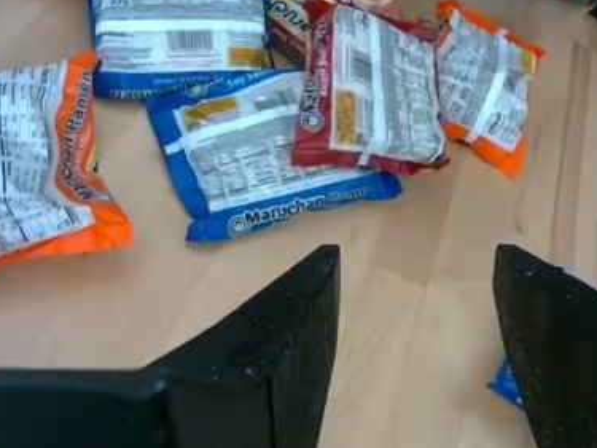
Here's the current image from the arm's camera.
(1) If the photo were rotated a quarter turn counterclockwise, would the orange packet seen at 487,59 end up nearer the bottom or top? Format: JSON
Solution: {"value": "top"}
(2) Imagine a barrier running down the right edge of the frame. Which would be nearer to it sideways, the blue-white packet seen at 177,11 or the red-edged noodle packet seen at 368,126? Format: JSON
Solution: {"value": "the red-edged noodle packet"}
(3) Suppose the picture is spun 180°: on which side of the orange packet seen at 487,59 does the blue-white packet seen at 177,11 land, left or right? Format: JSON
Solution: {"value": "right"}
